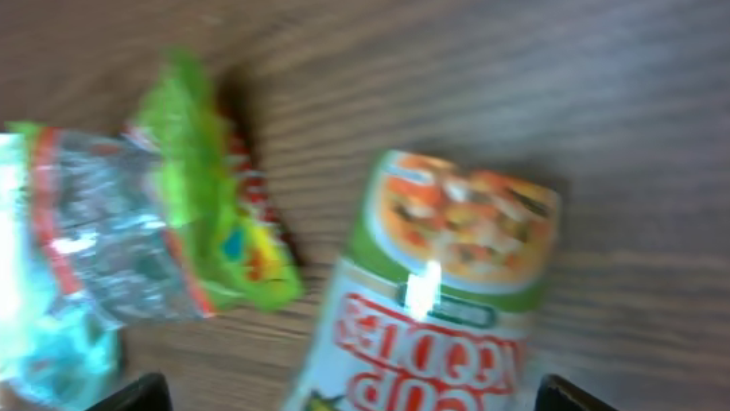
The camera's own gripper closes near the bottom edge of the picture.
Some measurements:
1. Is the instant noodle cup located at x=397, y=403 beyond where the jaws end up after a 0.6 inches advance along their pointing direction? Reply YES or NO.
YES
2. Is the snack packet located at x=224, y=212 beyond where the jaws end up after a 2.6 inches advance along their pointing direction? Reply YES or NO.
YES
3. How far laterally do the gripper fingers have to travel to be aligned with the instant noodle cup located at x=397, y=403? Measure in inches.
Maybe 0.6 inches right.
4. left shift needed to align gripper with the snack packet located at x=224, y=212? Reply YES or NO.
YES
